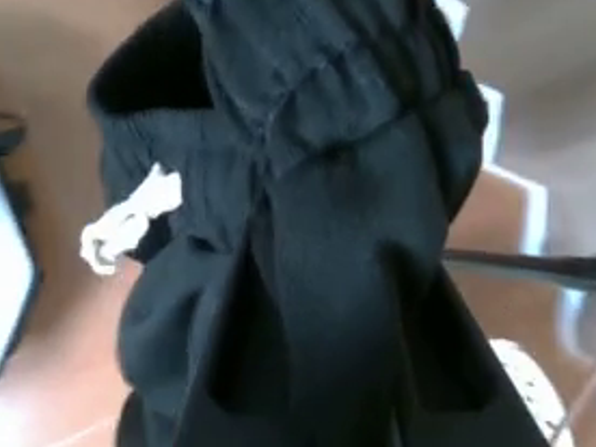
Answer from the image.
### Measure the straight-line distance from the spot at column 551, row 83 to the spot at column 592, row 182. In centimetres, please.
They're about 18.3 cm apart.

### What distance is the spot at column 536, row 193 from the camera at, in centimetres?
Approximately 137.5 cm.

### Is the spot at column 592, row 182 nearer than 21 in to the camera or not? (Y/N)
N

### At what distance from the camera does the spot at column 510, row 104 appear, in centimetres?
I'd say 131.2 cm.

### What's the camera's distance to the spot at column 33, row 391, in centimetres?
Maybe 121.4 cm.

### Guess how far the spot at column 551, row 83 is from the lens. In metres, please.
About 1.179 m from the camera.

